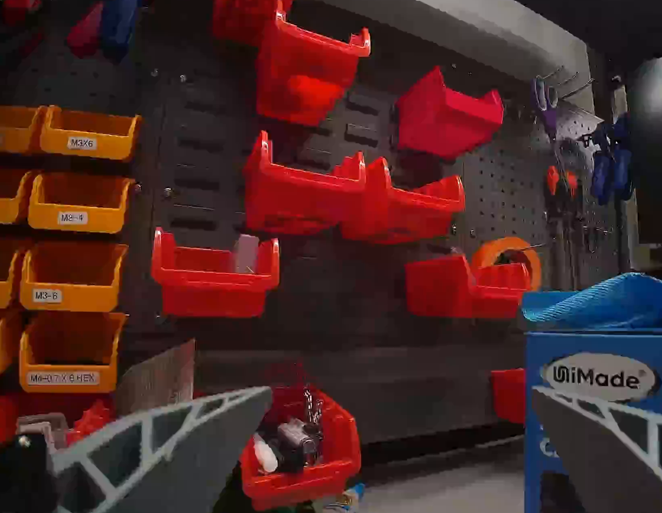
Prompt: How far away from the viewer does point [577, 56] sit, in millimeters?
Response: about 998 millimeters

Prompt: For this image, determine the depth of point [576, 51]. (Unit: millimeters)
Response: about 1001 millimeters

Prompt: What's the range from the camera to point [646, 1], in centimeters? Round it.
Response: about 64 centimeters

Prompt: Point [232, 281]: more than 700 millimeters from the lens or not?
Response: no

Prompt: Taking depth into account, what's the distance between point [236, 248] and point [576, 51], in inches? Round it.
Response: about 46 inches

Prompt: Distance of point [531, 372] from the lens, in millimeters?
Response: about 193 millimeters

